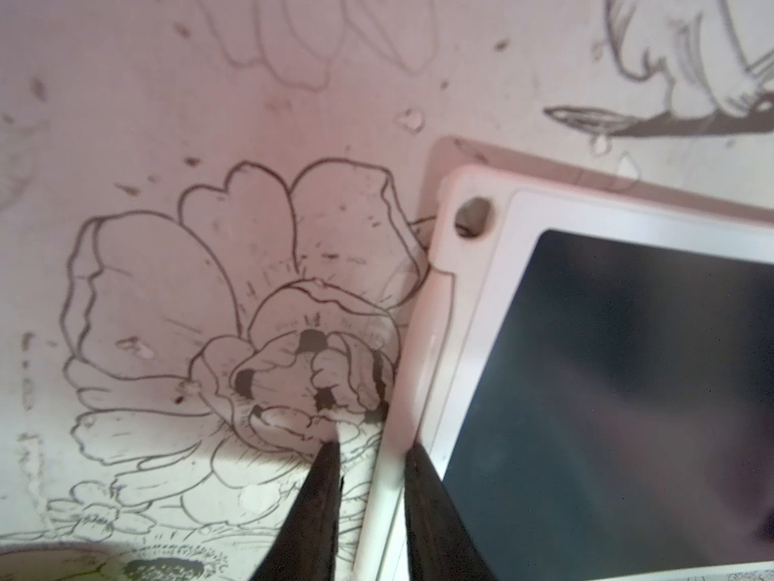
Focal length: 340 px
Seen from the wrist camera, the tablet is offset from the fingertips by 3 inches right.
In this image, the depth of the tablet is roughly 4 inches.
